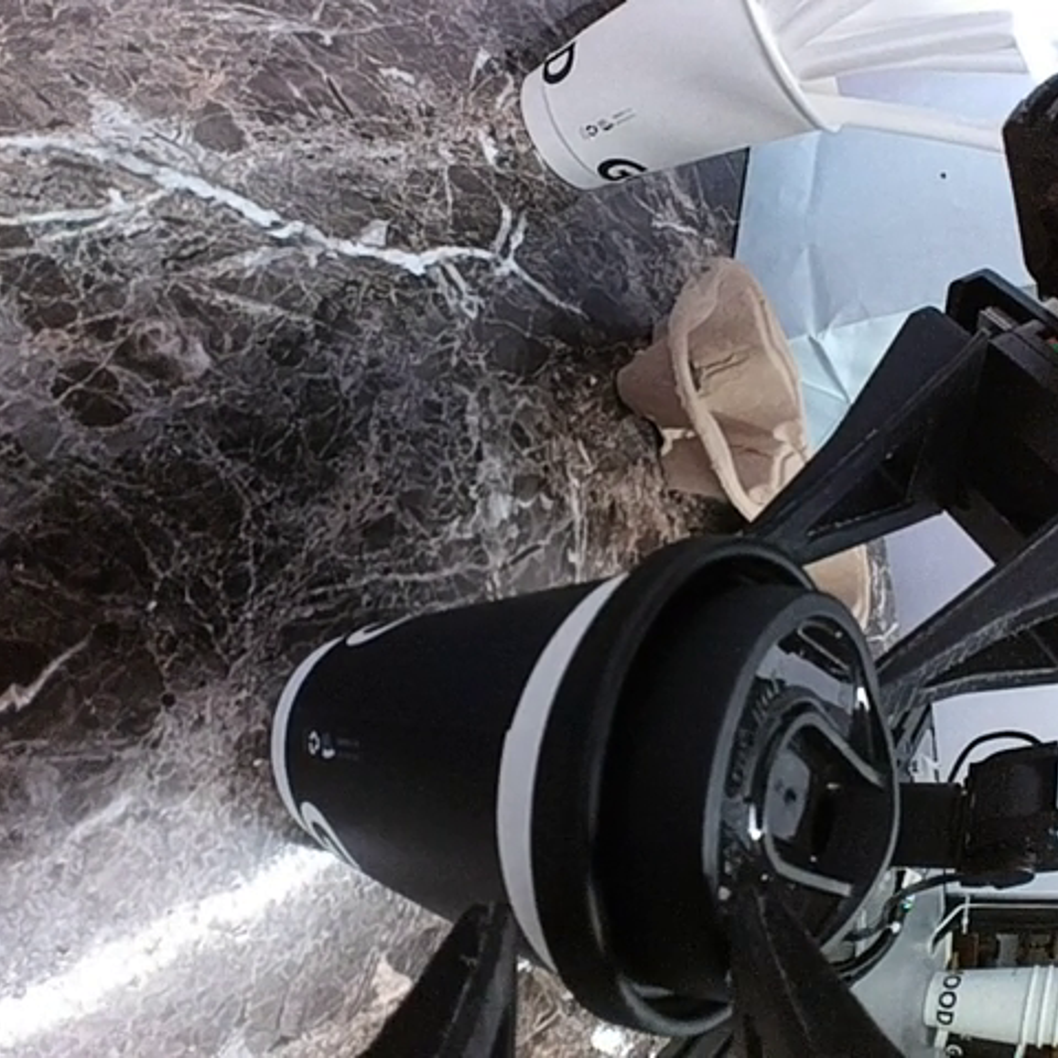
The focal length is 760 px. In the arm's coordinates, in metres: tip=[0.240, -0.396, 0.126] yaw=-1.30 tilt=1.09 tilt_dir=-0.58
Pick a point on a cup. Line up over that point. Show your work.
Cup: pixel (666, 82)
Where the gripper would land: (625, 933)
Offset right in the image ≈ 0.093 m
Offset up in the image ≈ 0.240 m
Image right, in the arm's axes = (cos(yaw), sin(yaw)) = (cos(-1.30), sin(-1.30)) = (0.267, -0.964)
Image up, in the arm's axes = (-sin(yaw), cos(yaw)) = (0.964, 0.267)
Move = offset right × image right + offset up × image up = 0.093 × (0.267, -0.964) + 0.240 × (0.964, 0.267) = (0.256, -0.026) m
Goal = tip + move = (0.240, -0.396) + (0.256, -0.026) = (0.496, -0.422) m
Distance to move = √(0.256² + (-0.026)²) = 0.257 m
Lined up to begin with (within 0.02 m)? 0.257 ≥ 0.02, so no
